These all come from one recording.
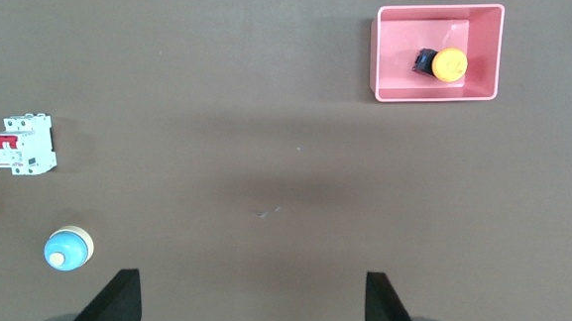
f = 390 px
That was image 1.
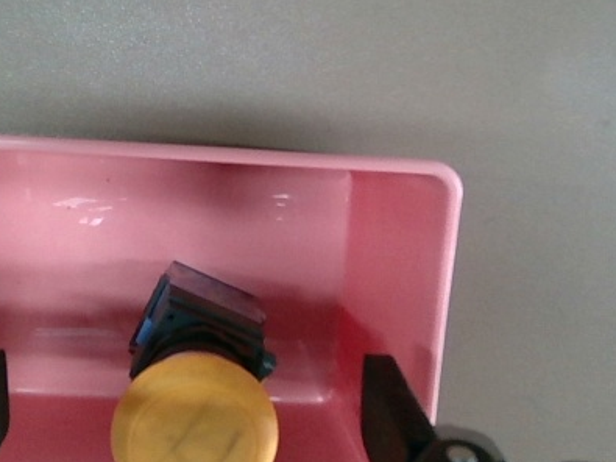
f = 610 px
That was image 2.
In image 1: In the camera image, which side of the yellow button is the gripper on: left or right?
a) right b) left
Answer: b
